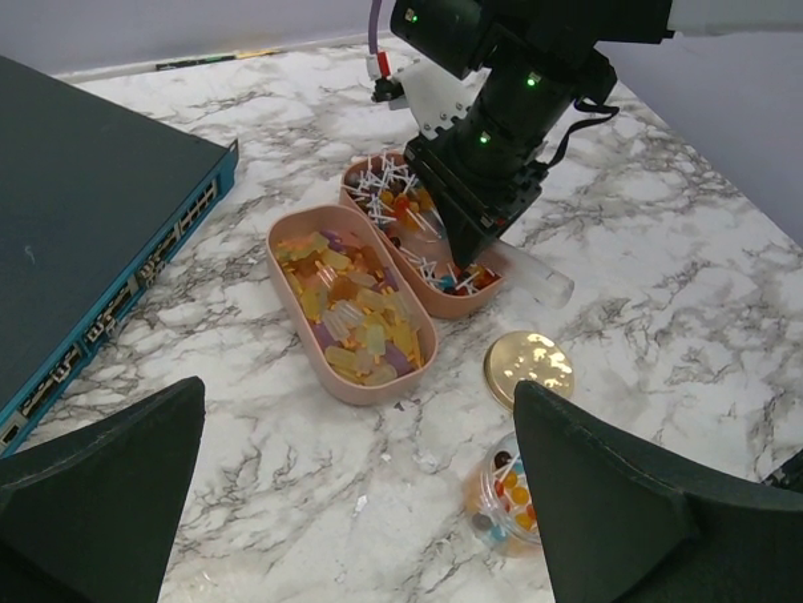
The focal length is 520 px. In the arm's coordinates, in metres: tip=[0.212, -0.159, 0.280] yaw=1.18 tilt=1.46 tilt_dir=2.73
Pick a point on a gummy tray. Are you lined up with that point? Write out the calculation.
Gummy tray: at (322, 218)
Going straight down, the gripper lands at: (308, 557)
Offset right in the picture ≈ -0.010 m (measured parallel to the ground, though from here the point appears right of the landing spot)
Offset up in the picture ≈ 0.295 m
Picture right, in the arm's axes = (cos(yaw), sin(yaw)) = (cos(1.18), sin(1.18)) = (0.381, 0.925)
Picture up, in the arm's axes = (-sin(yaw), cos(yaw)) = (-0.925, 0.381)
Move = offset right · picture right + offset up · picture up = -0.010 · (0.381, 0.925) + 0.295 · (-0.925, 0.381) = (-0.277, 0.103) m
Goal = tip + move = (0.212, -0.159) + (-0.277, 0.103) = (-0.065, -0.056) m
Distance to move = √((-0.277)² + 0.103²) = 0.296 m
Lined up (within 0.02 m)? 0.296 ≥ 0.02, so no
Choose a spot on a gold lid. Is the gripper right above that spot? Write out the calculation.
Gold lid: at (520, 356)
Going straight down, the gripper lands at: (308, 557)
Offset right in the picture ≈ 0.182 m
Offset up in the picture ≈ 0.176 m
Picture right, in the arm's axes = (cos(yaw), sin(yaw)) = (cos(1.18), sin(1.18)) = (0.381, 0.925)
Picture up, in the arm's axes = (-sin(yaw), cos(yaw)) = (-0.925, 0.381)
Move = offset right · picture right + offset up · picture up = 0.182 · (0.381, 0.925) + 0.176 · (-0.925, 0.381) = (-0.093, 0.235) m
Goal = tip + move = (0.212, -0.159) + (-0.093, 0.235) = (0.119, 0.076) m
Distance to move = √((-0.093)² + 0.235²) = 0.253 m
Lined up (within 0.02 m)? 0.253 ≥ 0.02, so no
